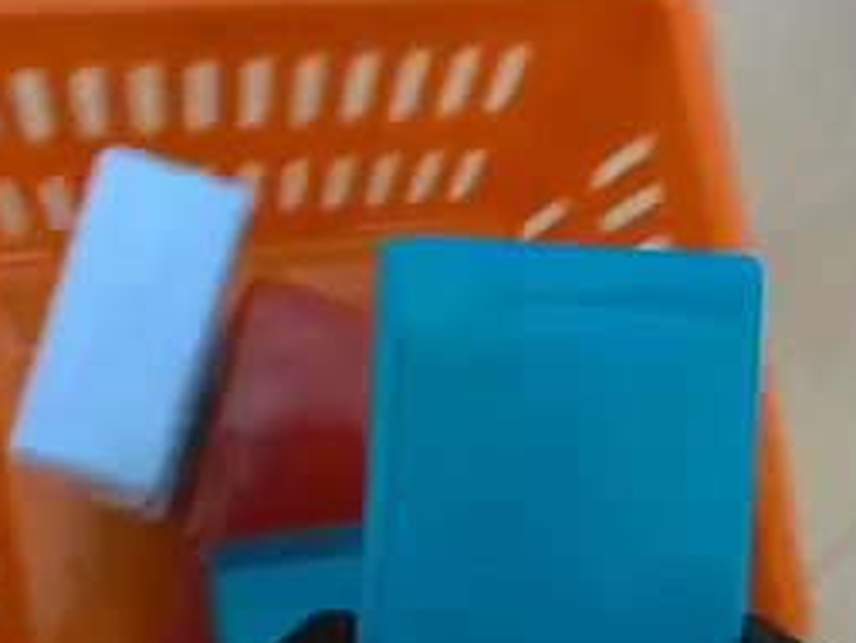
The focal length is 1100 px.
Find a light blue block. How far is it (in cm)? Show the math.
Position in the image: (570, 357)
Endpoints: (364, 583), (746, 602)
Span in pixels = sqrt((746 - 364)**2 + (602 - 583)**2) = 382 px
True span ~ 3.3 cm
Depth = focal length * true span / span in pixels = 1100 * 3.3 / 382 = 9.5 cm
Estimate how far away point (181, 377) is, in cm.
11.5
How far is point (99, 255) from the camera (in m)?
0.11
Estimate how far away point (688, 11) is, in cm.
13.6
